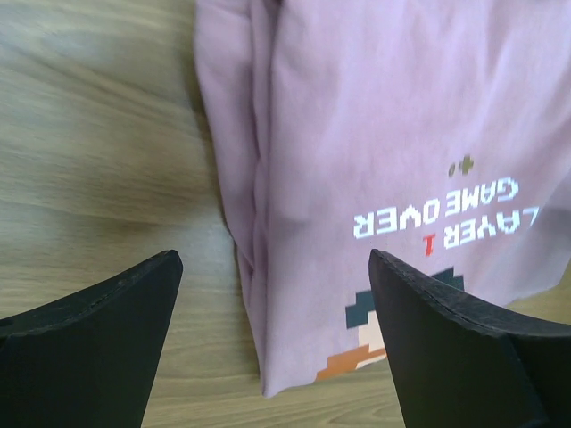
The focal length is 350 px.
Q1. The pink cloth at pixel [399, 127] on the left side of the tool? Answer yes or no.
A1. No.

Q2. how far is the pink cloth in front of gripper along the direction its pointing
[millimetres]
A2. 67

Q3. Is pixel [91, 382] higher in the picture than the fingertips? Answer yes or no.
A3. No.

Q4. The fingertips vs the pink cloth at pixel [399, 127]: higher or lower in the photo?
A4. Lower.

